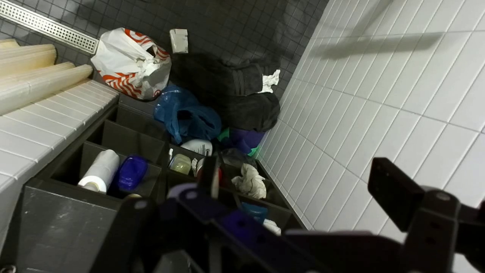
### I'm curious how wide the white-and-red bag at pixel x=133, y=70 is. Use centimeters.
34.6 cm

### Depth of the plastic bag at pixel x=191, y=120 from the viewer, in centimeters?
131.7 cm

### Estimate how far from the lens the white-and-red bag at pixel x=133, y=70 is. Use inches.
47.9 in

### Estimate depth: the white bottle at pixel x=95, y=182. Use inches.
26.0 in

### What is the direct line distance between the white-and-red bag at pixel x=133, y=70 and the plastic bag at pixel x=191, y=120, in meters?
0.328 m

